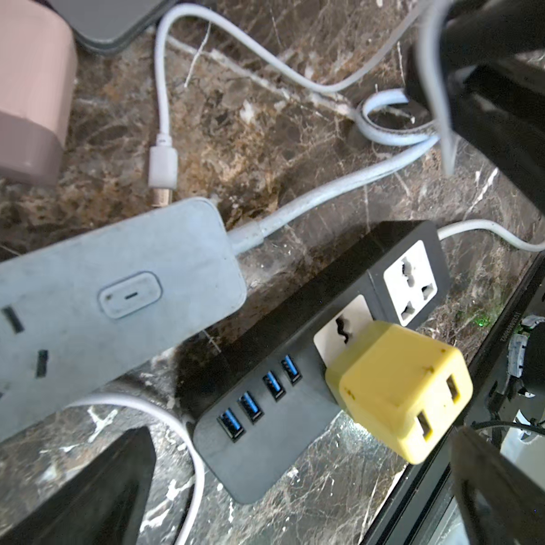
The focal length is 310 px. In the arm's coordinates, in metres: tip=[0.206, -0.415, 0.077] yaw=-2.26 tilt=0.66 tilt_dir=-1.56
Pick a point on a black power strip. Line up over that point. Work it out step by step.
Black power strip: pixel (276, 411)
Going straight down, the gripper lands at: (255, 399)
Error right in the image ≈ 0.010 m
Error up in the image ≈ -0.007 m
Image right, in the arm's axes = (cos(yaw), sin(yaw)) = (cos(-2.26), sin(-2.26)) = (-0.636, -0.772)
Image up, in the arm's axes = (-sin(yaw), cos(yaw)) = (0.772, -0.636)
Move = error right × image right + error up × image up = 0.010 × (-0.636, -0.772) + (-0.007) × (0.772, -0.636) = (-0.012, -0.003) m
New position = tip + move = (0.206, -0.415) + (-0.012, -0.003) = (0.194, -0.418) m
Length of the move = √((-0.012)² + (-0.003)²) = 0.012 m
Lined up already (within 0.02 m)? 0.012 < 0.02, so yes
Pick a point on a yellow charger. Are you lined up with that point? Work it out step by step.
Yellow charger: pixel (398, 379)
Going straight down, the gripper lands at: (255, 399)
Error right in the image ≈ 0.045 m
Error up in the image ≈ 0.010 m
Image right, in the arm's axes = (cos(yaw), sin(yaw)) = (cos(-2.26), sin(-2.26)) = (-0.636, -0.772)
Image up, in the arm's axes = (-sin(yaw), cos(yaw)) = (0.772, -0.636)
Move = error right × image right + error up × image up = 0.045 × (-0.636, -0.772) + 0.010 × (0.772, -0.636) = (-0.021, -0.041) m
New position = tip + move = (0.206, -0.415) + (-0.021, -0.041) = (0.185, -0.456) m
Length of the move = √((-0.021)² + (-0.041)²) = 0.046 m
Lined up (within 0.02 m)? 0.046 ≥ 0.02, so no
